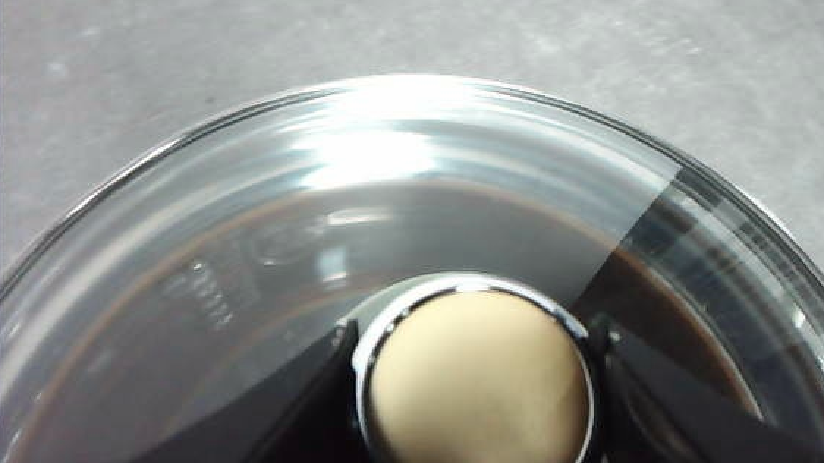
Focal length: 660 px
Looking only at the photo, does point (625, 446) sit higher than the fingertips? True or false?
False

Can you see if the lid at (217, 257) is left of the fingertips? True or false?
True

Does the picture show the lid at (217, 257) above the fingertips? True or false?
True

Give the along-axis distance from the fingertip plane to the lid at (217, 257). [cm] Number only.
6.3

